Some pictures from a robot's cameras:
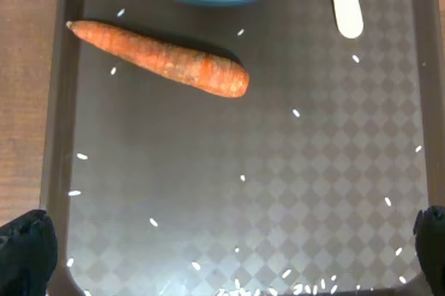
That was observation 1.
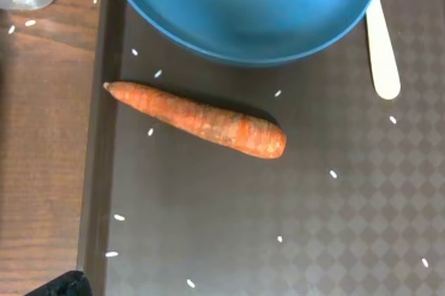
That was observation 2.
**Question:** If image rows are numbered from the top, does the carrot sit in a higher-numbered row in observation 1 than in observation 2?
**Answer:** no

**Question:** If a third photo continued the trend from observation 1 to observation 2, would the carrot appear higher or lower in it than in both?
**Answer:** lower

